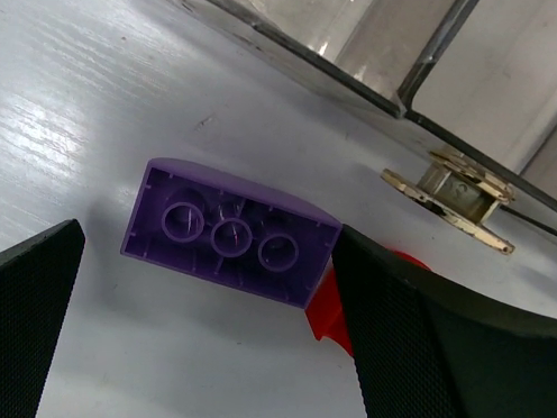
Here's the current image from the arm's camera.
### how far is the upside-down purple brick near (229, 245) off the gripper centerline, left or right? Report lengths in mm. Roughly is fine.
9 millimeters to the right

